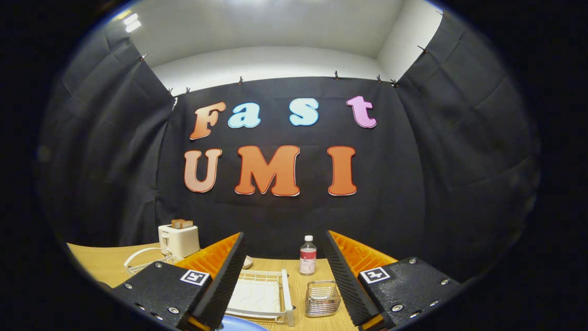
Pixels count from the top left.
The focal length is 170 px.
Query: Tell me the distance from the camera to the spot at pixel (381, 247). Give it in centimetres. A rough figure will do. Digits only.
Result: 72
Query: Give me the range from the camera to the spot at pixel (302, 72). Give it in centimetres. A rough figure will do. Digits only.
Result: 134
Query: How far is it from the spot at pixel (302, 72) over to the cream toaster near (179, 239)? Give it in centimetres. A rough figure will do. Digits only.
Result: 165
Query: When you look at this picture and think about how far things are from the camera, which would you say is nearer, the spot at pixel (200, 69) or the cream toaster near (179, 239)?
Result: cream toaster near (179, 239)
